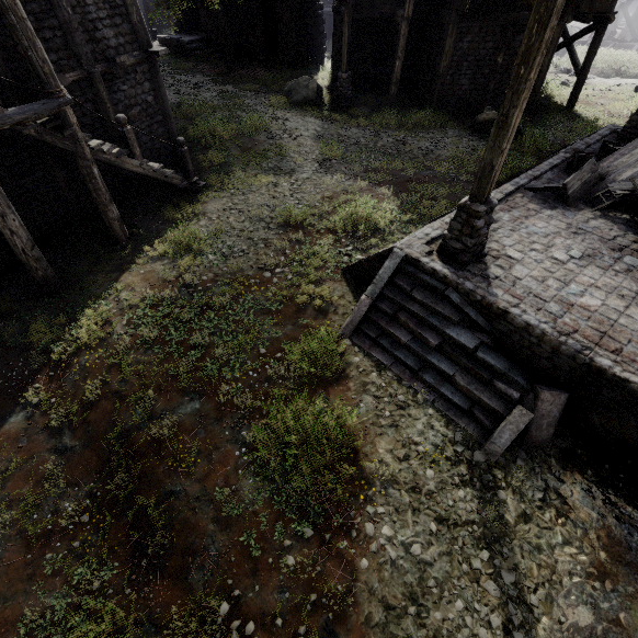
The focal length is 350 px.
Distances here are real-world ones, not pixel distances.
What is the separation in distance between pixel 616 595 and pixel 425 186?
477 inches

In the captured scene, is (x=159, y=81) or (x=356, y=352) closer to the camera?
(x=356, y=352)

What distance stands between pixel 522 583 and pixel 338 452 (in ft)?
10.2

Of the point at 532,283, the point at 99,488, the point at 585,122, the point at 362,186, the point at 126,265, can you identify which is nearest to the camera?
the point at 99,488

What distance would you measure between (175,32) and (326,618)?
38.7m

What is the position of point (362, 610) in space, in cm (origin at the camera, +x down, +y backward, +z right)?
(392, -468, 58)

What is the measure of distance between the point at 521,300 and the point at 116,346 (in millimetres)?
8506

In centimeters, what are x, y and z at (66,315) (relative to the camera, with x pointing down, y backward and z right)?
(-10, -843, -617)

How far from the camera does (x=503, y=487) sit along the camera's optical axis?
5.81 metres

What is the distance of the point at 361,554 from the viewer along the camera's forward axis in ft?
16.8

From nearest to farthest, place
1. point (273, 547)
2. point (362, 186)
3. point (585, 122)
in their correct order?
point (273, 547) < point (362, 186) < point (585, 122)

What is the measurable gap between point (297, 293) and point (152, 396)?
4.15 m

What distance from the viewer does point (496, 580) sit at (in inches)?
194

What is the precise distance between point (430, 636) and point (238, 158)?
15.5 m

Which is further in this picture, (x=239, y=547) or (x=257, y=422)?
(x=257, y=422)

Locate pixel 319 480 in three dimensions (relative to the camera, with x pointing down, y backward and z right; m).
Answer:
(2.65, -5.70, 0.00)

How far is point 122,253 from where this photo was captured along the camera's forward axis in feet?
33.3

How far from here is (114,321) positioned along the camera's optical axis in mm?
8085

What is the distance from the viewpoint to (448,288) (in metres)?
7.09

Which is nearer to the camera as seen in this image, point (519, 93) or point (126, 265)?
point (519, 93)

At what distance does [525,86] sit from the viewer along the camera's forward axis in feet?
17.6

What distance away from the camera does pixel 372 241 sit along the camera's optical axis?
34.8 ft

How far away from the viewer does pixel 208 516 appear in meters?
5.53
